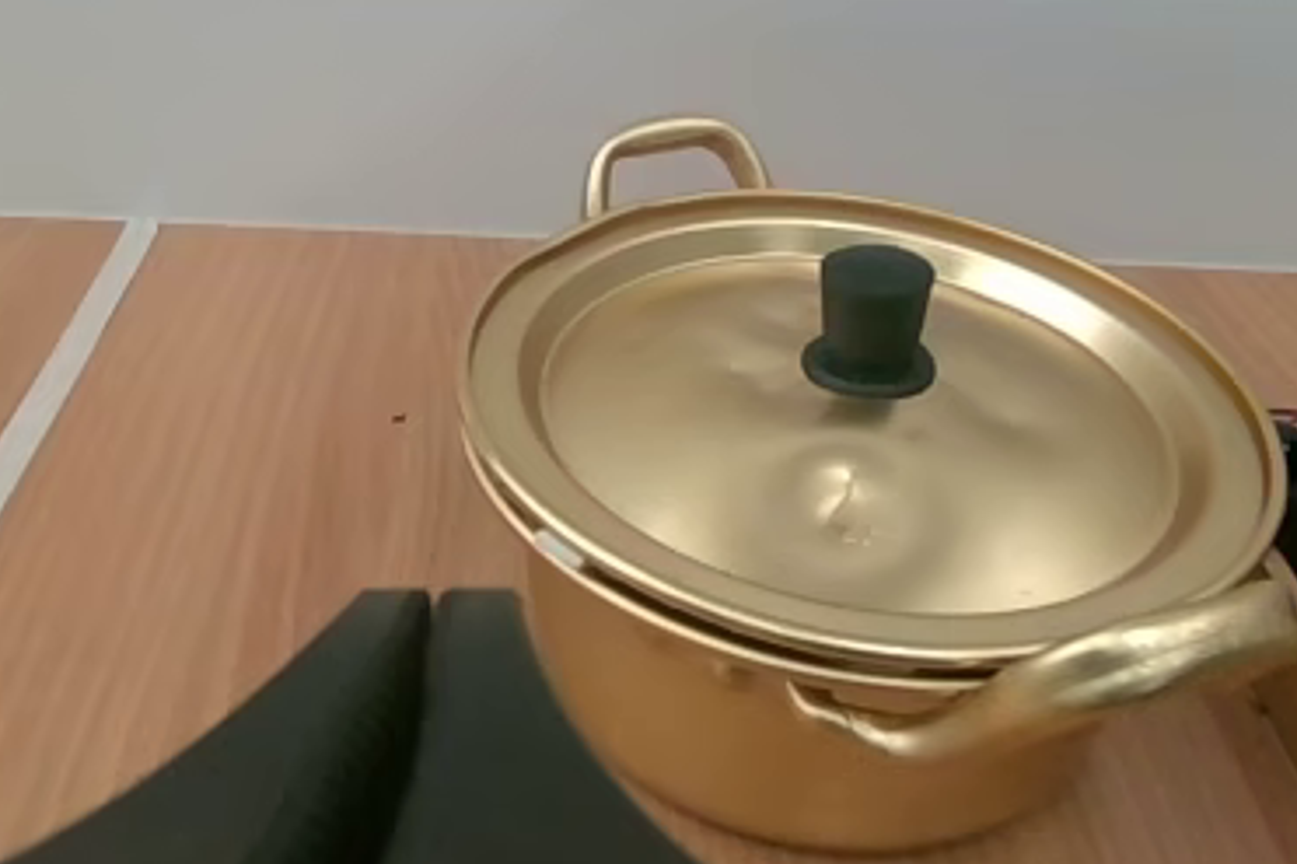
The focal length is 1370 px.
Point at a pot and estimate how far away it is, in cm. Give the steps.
Position in the image: (879, 494)
Opposite edges: (462, 373), (1248, 677)
Apparent span = √((1248 − 462)² + (677 − 373)²) = 843 px
Physical span ≈ 15.6 cm
Distance = focal length × physical span ÷ apparent span = 1370 × 15.6 ÷ 843 = 25.4 cm
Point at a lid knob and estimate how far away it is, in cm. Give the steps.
Position in the image: (879, 285)
Opposite edges: (870, 246), (870, 397)
Apparent span = 397 − 246 = 151 px
Physical span ≈ 3.1 cm
Distance = focal length × physical span ÷ apparent span = 1370 × 3.1 ÷ 151 = 28.1 cm
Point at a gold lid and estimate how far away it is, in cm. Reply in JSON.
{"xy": [1078, 484], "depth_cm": 26.7}
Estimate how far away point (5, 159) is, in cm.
48.6
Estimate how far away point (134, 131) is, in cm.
48.0
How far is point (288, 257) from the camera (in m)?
0.48
